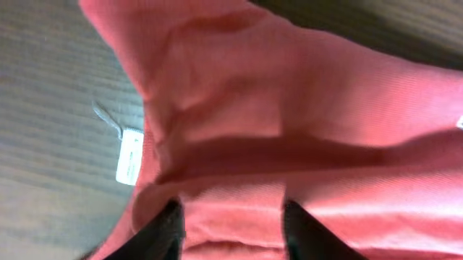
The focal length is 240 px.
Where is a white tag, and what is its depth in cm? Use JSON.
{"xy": [129, 163], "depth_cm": 12.1}
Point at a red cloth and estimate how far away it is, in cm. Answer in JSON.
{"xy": [291, 115], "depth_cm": 10.2}
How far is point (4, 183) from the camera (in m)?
0.123
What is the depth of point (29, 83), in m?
0.101
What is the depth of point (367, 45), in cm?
10.1
